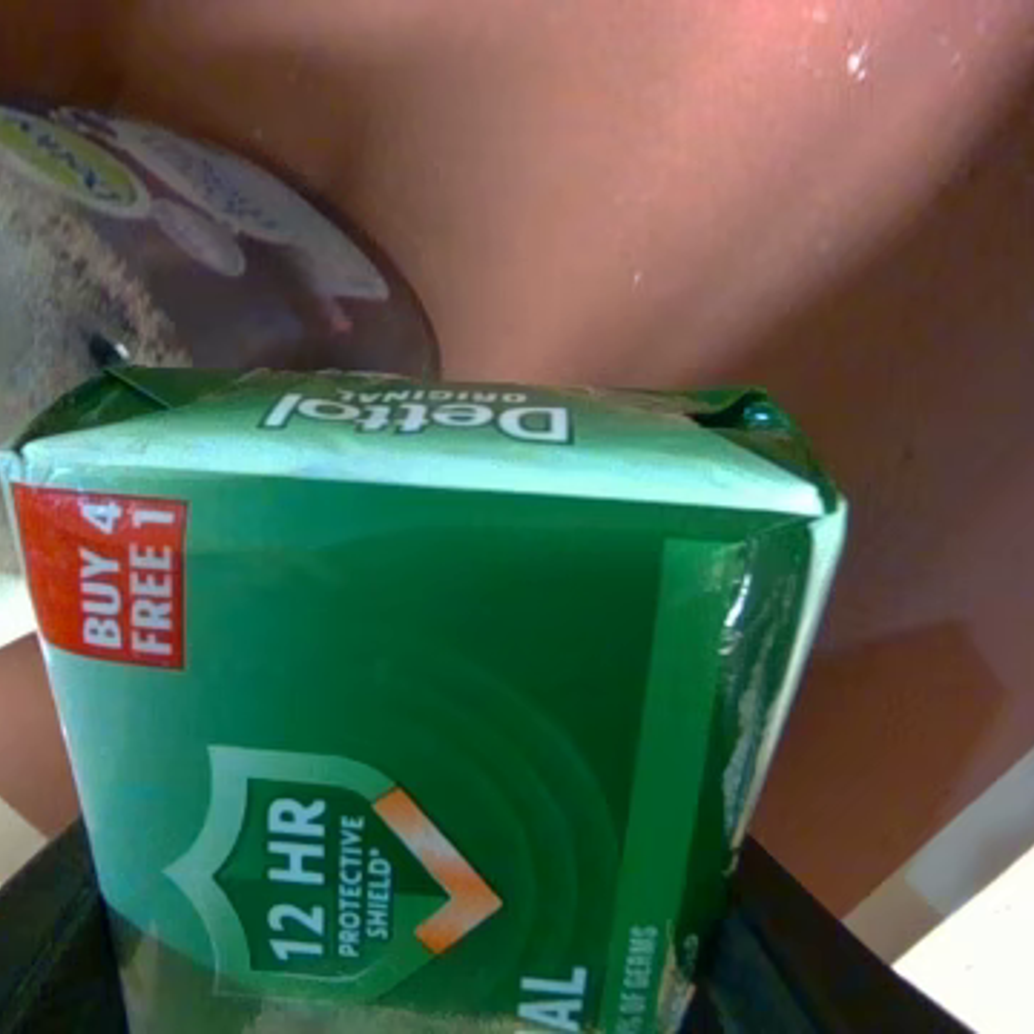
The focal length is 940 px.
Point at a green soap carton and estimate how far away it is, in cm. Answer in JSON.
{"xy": [432, 604], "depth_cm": 5.7}
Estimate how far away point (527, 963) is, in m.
0.067
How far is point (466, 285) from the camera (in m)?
0.188
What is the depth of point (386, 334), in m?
0.166
